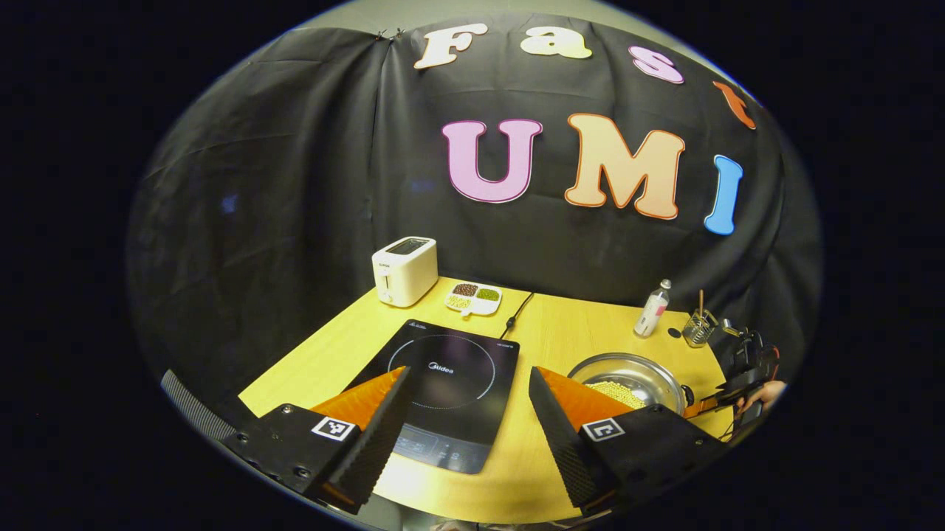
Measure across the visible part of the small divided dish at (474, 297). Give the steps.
Real span ≈ 15.3 cm
Edges: (447, 295), (498, 304)
Span in the image = sqrt((498 - 447)^2 + (304 - 295)^2) = 52 px
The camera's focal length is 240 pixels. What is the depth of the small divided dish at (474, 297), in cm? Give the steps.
Depth = focal length * real span / span in the image = 240 * 15.3 / 52 = 70.6 cm
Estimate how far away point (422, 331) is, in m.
0.487
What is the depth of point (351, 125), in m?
0.624
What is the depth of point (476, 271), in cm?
77.8
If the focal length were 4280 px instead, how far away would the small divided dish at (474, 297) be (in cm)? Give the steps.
Depth = focal length * real span / span in the image = 4280 * 15.3 / 52 = 1259.3 cm
